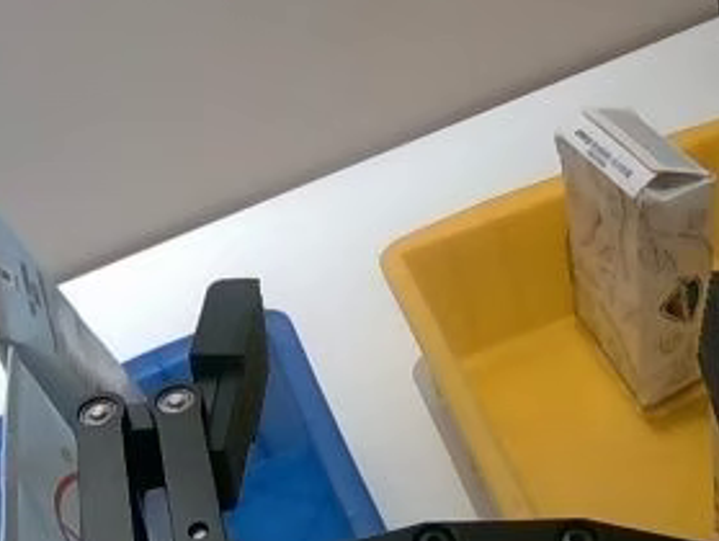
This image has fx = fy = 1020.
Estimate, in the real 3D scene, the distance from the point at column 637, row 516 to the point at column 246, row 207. Approx. 32.5 centimetres
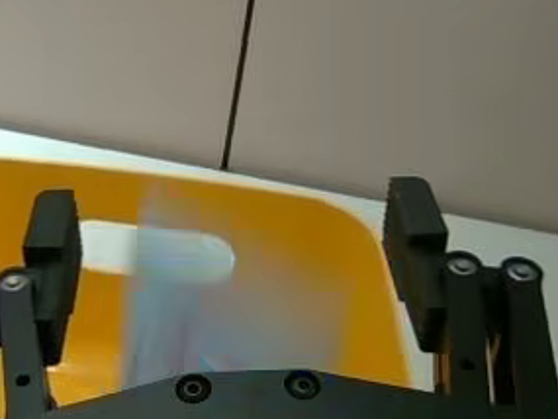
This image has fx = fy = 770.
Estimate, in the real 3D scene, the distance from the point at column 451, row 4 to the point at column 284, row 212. Approx. 18.2 centimetres
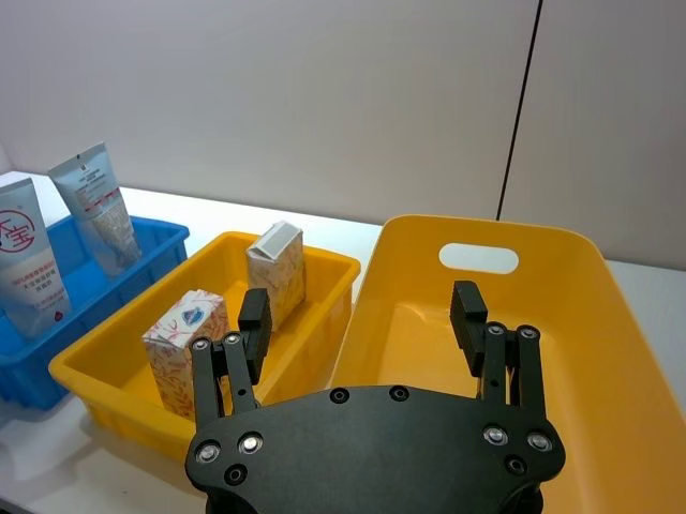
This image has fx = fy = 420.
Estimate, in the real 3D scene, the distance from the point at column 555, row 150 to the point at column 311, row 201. Approx. 35.8 centimetres
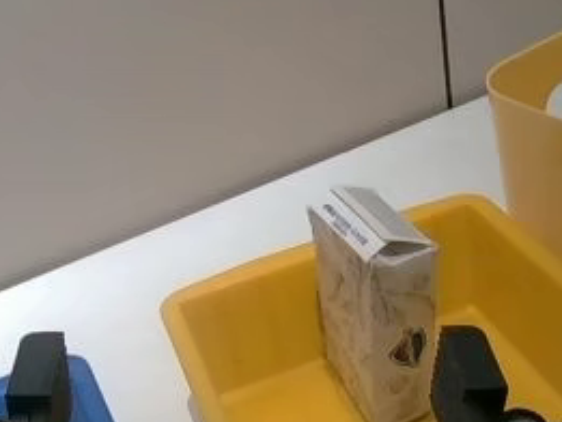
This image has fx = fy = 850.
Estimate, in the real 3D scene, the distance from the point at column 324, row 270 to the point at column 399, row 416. Approx. 8.0 centimetres
